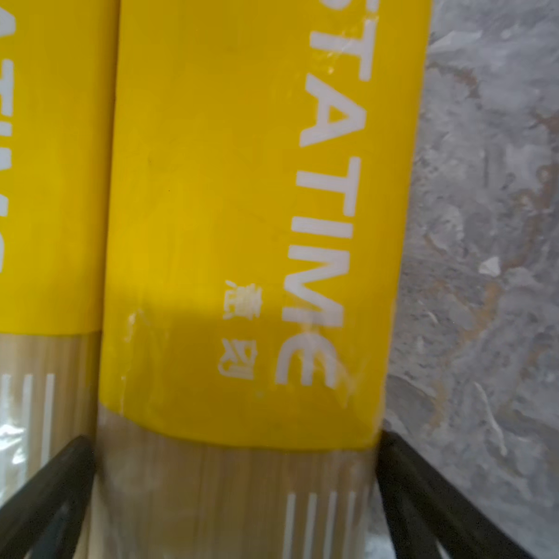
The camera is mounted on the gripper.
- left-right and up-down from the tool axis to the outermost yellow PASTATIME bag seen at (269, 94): right 0.8 cm and up 9.1 cm
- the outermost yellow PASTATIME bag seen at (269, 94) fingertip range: 9.5 cm
